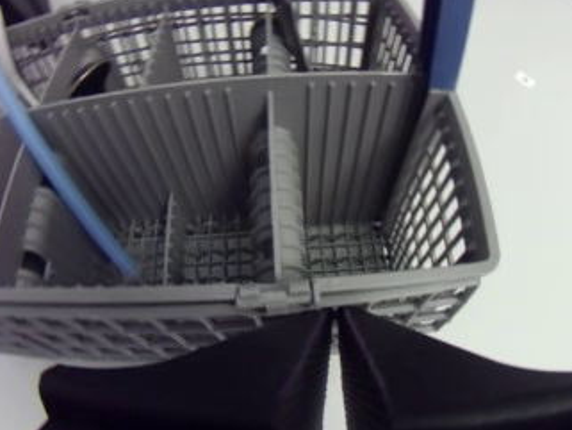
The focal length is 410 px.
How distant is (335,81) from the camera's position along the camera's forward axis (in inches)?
6.17

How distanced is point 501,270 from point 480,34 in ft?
0.805

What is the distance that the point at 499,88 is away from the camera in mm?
294

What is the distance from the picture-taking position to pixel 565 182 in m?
0.246

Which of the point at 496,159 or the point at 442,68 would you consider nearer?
the point at 442,68

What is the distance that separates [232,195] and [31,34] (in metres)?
0.154

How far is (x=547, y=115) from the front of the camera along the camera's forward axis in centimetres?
28.0

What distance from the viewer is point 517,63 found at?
31.1cm

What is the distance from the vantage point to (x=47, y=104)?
160 millimetres

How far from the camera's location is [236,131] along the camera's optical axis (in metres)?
0.180

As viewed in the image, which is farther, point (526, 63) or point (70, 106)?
point (526, 63)

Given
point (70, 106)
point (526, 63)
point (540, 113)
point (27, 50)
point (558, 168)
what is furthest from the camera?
point (526, 63)

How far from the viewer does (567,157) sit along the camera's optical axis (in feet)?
0.843

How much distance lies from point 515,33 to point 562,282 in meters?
0.273

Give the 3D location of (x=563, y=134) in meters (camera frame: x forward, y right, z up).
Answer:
(0.268, 0.223, 0.065)

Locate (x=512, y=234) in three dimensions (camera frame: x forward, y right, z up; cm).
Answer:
(22.8, 14.2, -1.3)

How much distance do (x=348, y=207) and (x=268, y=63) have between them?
0.088m
